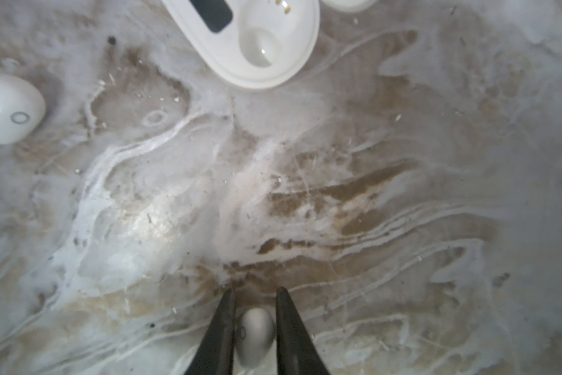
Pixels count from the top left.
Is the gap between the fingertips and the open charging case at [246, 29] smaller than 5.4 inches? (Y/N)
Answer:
Y
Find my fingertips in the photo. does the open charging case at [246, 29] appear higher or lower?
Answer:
higher
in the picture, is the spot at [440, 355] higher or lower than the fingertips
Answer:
lower
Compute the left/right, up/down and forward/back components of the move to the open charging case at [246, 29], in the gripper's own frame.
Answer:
0.1 inches left, 3.7 inches up, 0.7 inches forward
